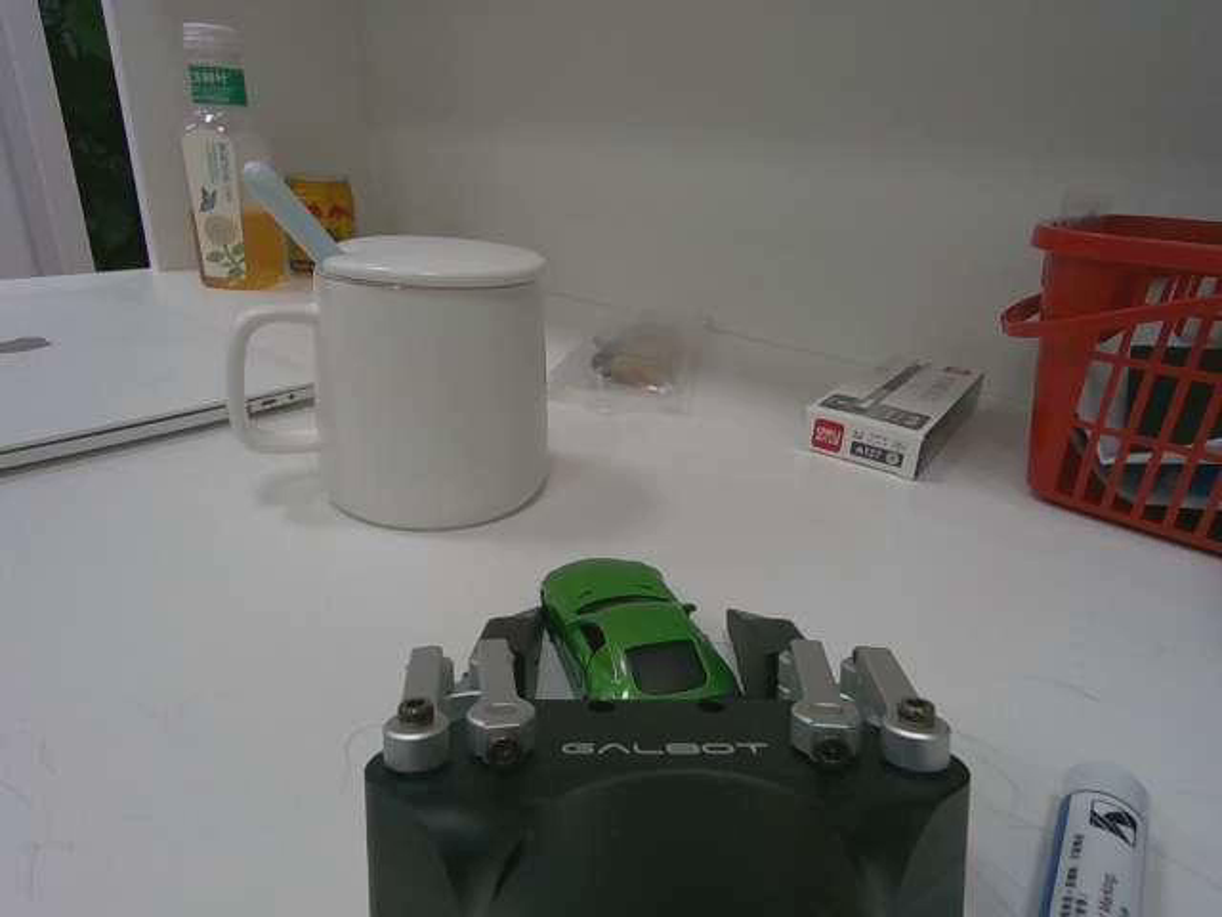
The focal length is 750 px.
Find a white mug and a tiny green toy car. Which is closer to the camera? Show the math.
White mug: pixel (430, 396), depth ≈ 26.1 cm
Tiny green toy car: pixel (631, 644), depth ≈ 18.4 cm
Compare the depths: 18.4 < 26.1
Closer: tiny green toy car
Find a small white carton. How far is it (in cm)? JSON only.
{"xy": [892, 415], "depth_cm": 36.3}
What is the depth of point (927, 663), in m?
0.225
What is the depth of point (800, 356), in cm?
54.6
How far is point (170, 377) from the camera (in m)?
0.393
